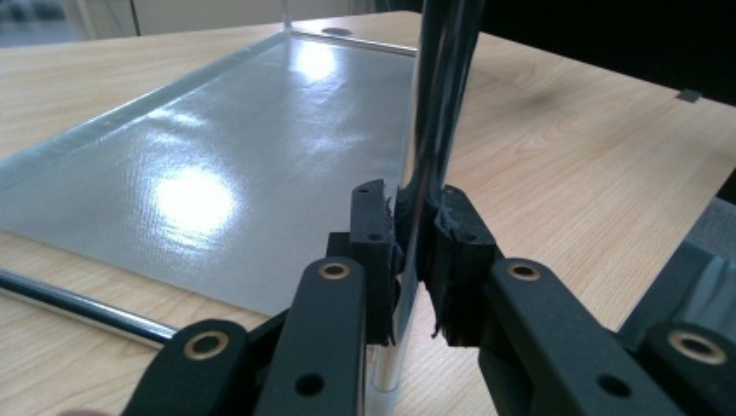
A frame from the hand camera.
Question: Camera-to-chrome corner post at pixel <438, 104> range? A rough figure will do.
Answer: About 76 mm.

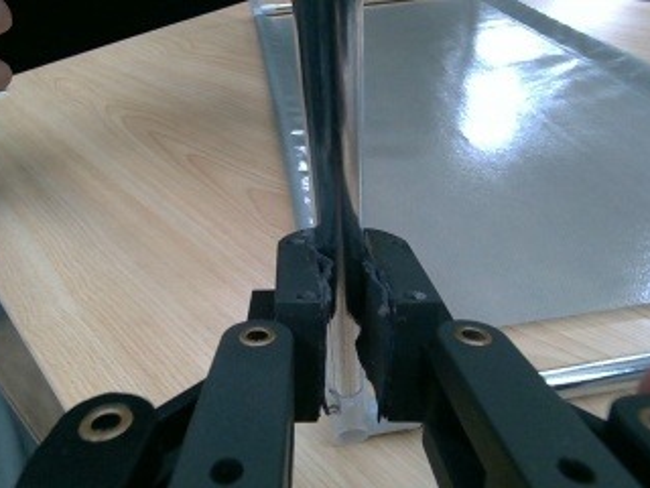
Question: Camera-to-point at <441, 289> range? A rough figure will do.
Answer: About 186 mm.

